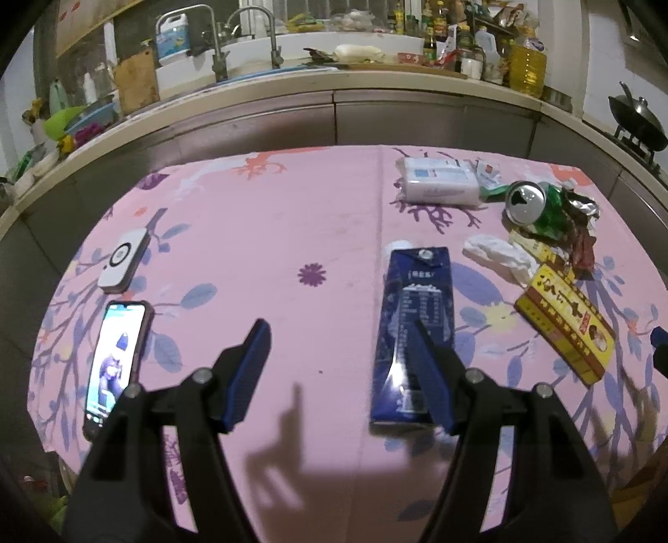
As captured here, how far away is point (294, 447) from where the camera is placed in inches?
5.50

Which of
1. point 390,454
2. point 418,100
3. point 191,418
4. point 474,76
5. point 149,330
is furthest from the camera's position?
point 474,76

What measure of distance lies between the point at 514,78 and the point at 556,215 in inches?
39.83

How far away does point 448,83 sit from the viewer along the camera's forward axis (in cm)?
50.4

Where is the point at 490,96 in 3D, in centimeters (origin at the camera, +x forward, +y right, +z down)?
(54.1, 45.2, -49.7)

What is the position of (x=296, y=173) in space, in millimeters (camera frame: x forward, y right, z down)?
(368, -63, -137)

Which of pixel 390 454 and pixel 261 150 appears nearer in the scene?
pixel 390 454

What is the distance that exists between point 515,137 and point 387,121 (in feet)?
1.707

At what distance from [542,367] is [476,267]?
0.386 ft

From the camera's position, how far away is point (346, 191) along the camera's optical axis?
321 mm

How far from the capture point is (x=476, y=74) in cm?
68.9

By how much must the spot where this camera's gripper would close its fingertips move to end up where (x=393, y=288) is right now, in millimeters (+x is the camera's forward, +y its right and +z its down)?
(30, 36, -19)

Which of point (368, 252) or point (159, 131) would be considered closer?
point (368, 252)

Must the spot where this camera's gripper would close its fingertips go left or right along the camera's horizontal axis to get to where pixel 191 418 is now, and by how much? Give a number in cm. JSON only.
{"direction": "left", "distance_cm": 4.1}

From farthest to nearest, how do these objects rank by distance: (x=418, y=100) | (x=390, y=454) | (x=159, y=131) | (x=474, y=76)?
(x=474, y=76) → (x=418, y=100) → (x=159, y=131) → (x=390, y=454)

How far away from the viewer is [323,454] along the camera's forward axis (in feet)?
0.447

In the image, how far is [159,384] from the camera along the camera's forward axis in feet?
0.537

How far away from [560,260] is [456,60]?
3.354 ft

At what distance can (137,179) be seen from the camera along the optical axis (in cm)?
48.4

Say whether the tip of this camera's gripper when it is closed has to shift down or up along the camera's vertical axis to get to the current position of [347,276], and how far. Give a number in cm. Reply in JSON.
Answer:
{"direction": "up", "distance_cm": 2.4}

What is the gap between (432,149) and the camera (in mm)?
424

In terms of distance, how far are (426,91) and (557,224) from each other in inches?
19.89

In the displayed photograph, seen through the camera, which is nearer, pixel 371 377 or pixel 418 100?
pixel 371 377

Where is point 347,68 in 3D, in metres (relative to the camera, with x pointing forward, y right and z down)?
(0.497, 0.024, -0.477)

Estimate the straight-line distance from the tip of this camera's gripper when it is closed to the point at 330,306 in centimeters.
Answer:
8.0

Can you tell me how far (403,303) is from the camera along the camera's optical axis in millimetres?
150
